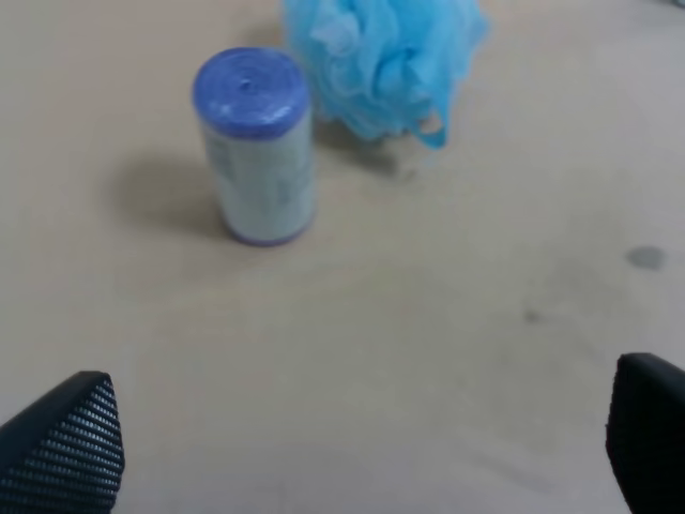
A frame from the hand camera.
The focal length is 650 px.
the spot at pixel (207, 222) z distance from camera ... 17.5 inches
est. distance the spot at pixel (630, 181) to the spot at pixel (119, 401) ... 14.7 inches
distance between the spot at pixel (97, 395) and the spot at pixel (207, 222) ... 13.5 inches
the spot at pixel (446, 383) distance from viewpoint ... 15.1 inches
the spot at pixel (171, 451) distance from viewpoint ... 14.2 inches
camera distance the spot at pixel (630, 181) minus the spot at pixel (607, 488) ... 4.6 inches
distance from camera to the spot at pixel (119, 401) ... 14.8 inches
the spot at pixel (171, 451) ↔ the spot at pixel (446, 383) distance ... 6.3 inches
